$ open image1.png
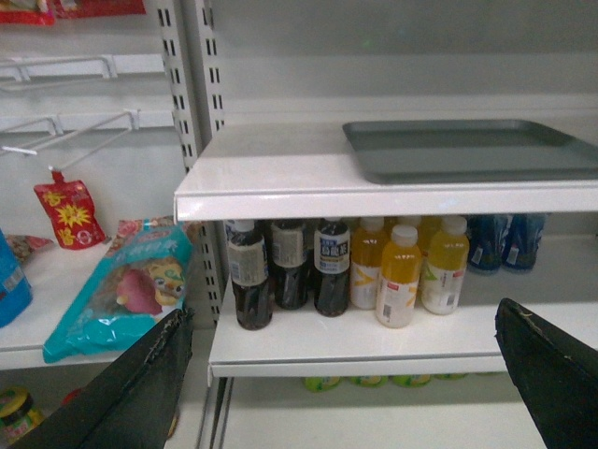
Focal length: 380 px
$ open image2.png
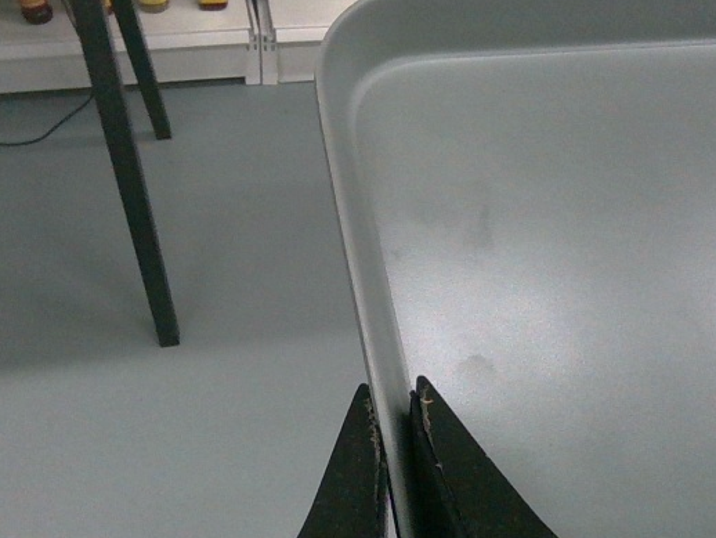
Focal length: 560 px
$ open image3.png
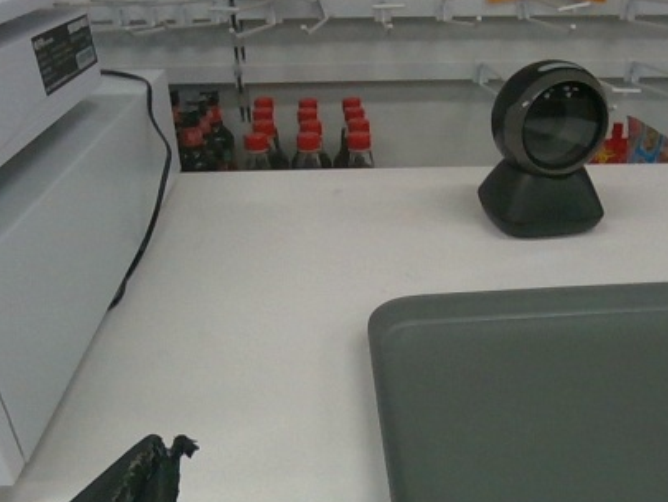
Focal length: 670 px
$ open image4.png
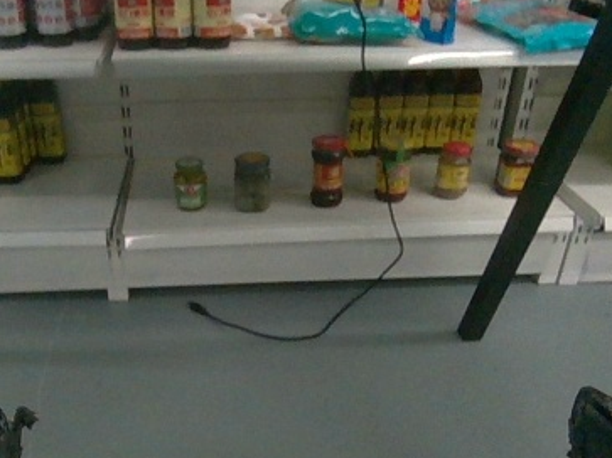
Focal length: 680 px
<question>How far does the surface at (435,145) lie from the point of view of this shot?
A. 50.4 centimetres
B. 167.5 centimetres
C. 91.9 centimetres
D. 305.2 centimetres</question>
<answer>B</answer>
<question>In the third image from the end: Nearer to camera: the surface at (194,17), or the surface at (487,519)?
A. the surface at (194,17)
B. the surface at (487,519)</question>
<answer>B</answer>
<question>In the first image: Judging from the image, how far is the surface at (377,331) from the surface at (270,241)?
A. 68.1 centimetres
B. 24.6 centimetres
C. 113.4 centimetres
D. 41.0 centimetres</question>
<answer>B</answer>
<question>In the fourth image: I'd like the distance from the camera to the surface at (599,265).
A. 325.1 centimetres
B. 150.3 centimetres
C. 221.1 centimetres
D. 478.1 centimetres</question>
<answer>B</answer>
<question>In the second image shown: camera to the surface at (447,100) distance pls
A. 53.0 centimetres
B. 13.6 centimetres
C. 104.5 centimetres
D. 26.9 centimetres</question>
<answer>B</answer>
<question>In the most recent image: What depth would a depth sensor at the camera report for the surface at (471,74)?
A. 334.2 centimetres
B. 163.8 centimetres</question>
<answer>B</answer>
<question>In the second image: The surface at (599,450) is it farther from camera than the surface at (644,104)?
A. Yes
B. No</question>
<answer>B</answer>
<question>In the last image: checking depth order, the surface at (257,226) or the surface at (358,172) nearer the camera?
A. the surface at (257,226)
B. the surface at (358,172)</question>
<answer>A</answer>
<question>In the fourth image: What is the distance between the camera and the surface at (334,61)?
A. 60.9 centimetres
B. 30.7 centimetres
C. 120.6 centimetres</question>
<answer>C</answer>
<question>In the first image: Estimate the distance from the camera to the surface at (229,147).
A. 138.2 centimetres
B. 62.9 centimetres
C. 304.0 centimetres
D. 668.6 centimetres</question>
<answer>B</answer>
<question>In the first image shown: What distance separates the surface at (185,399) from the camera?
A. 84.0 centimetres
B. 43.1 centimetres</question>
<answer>A</answer>
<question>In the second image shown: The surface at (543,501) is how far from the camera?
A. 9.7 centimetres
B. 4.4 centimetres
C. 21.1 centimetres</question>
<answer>A</answer>
